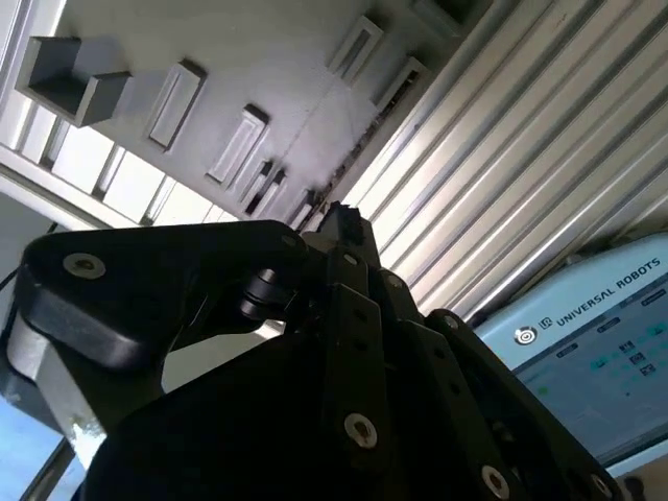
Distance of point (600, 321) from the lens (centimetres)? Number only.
31.6
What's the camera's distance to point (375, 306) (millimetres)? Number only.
98
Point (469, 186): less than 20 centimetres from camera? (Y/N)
N.
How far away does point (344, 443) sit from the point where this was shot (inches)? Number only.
2.3
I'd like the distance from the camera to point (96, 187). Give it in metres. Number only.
0.307
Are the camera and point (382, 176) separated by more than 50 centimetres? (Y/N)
N.
